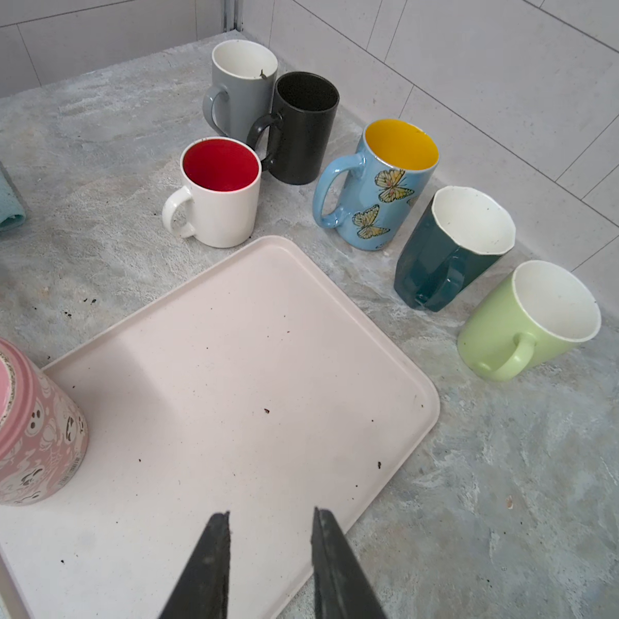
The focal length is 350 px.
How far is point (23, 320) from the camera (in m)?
0.34
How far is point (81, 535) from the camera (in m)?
0.27
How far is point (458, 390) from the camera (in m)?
0.38
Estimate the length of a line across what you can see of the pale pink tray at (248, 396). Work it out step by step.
True size ≈ 27.7 cm
Edge pixels: (73, 350), (304, 581)
Apparent size = √((304 − 73)² + (581 − 350)²) = 327 px
